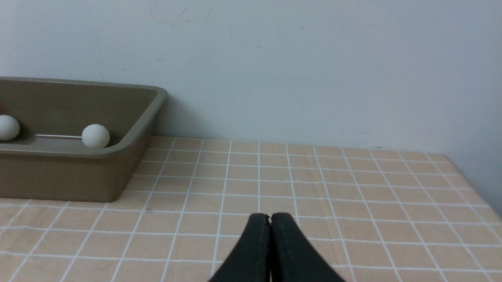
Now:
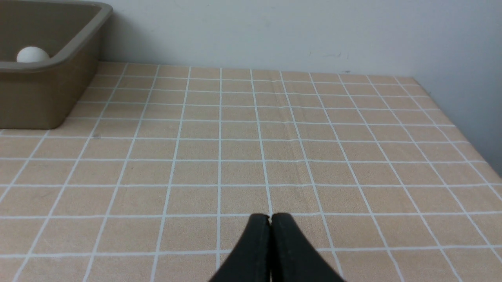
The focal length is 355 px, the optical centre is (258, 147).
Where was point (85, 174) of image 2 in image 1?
[139, 247]
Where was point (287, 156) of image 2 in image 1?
[323, 234]
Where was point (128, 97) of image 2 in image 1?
[176, 171]
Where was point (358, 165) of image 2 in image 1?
[393, 246]
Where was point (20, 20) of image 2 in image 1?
[87, 102]
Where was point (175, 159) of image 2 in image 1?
[219, 235]
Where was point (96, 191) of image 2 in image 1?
[149, 265]
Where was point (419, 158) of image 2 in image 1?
[454, 240]
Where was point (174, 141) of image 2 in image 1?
[217, 215]
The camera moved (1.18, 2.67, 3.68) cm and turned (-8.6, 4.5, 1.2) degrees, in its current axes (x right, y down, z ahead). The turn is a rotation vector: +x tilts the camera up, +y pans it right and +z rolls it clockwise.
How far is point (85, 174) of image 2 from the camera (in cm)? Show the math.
In image 1: (139, 247)
Lens distortion: small
Corrected for the turn = (139, 247) rotated by (8.6, -4.5, -1.2) degrees = (113, 196)
Shift in x = 113 - 85 = 28 px
Pixels from centre = 113 - 258 = -145 px
Depth = (focal length * move right - pixels from centre * move ahead) / shift = (355 * 1.18 - (-145) * 3.68) / 28 = (418.9 - (-533.6)) / 28 = 952.5 / 28 = 34.0 cm
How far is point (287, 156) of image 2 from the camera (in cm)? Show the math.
In image 1: (323, 234)
Lens distortion: small
Corrected for the turn = (323, 234) rotated by (8.6, -4.5, -1.2) degrees = (294, 177)
Shift in y = 177 - 156 = 21 px
Pixels from centre = 177 - 147 = 30 px
Depth = (focal length * move down - pixels from centre * move ahead) / shift = (355 * 2.67 - 30 * 3.68) / 21 = (947.85 - 110.4) / 21 = 837.45 / 21 = 39.9 cm
